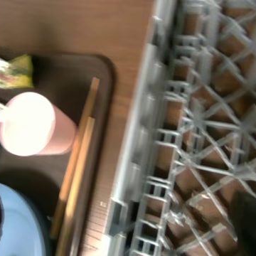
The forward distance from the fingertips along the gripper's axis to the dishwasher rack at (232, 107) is 19.7 cm.
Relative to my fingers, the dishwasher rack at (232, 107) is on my right.
